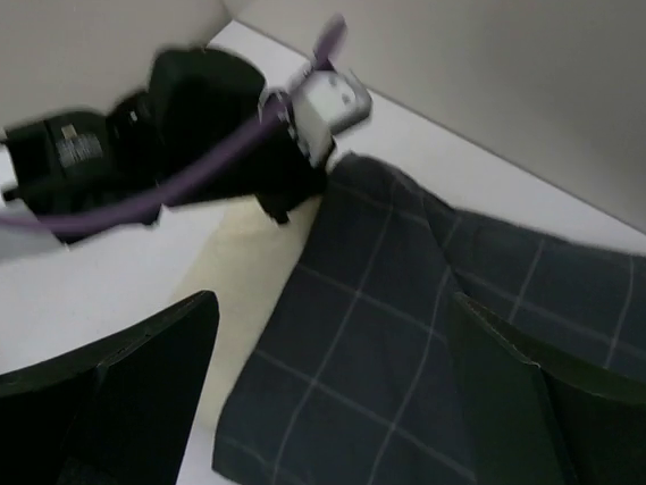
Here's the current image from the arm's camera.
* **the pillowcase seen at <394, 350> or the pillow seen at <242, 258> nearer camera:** pillowcase
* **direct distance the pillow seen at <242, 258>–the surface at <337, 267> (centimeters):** 15.6
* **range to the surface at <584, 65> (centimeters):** 39.3
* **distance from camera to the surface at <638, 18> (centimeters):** 32.9
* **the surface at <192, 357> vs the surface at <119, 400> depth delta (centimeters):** 3.9
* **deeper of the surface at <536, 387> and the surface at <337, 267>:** surface at <337, 267>
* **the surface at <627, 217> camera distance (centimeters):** 51.2
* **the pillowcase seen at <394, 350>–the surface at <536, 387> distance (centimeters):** 37.2
